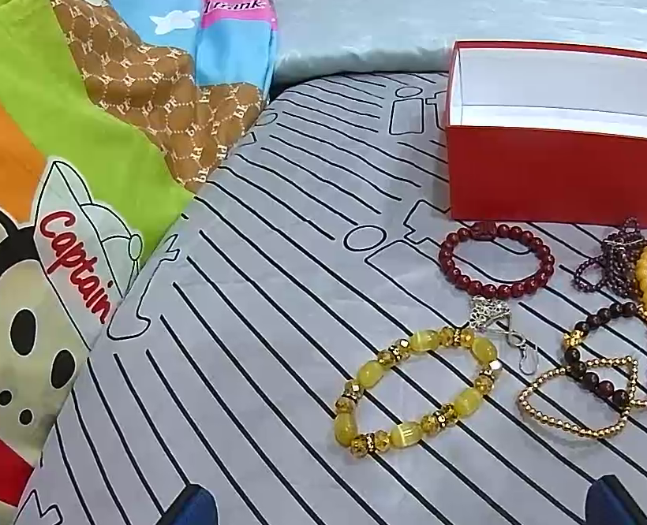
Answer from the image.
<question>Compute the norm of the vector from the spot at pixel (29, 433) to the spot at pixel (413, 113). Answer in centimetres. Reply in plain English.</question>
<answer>Somewhere around 39.0 cm.</answer>
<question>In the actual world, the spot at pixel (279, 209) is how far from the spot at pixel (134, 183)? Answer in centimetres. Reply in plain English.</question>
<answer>Estimated: 12.5 cm.</answer>
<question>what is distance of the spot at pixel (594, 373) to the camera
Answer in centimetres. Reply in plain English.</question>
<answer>19.9 cm.</answer>
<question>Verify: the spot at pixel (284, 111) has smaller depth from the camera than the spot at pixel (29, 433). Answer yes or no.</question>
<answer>no</answer>
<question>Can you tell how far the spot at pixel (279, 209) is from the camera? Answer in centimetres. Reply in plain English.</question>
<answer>Somewhere near 34.5 cm.</answer>
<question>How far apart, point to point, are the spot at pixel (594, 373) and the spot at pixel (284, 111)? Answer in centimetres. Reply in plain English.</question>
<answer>It comes to 39.3 cm.</answer>
